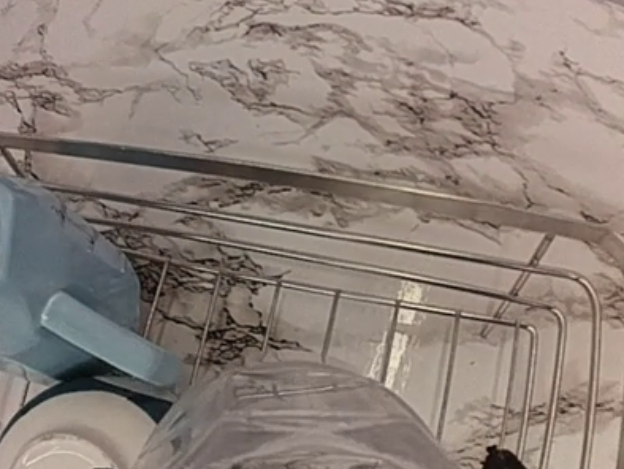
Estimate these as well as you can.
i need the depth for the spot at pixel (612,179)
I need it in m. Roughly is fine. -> 0.30m
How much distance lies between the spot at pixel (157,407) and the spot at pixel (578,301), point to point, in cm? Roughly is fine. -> 22cm
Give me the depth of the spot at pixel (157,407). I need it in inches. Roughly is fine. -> 8in
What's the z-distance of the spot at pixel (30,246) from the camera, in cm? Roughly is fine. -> 17cm
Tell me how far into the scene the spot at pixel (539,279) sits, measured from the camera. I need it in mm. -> 284mm
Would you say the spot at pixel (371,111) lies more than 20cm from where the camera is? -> yes
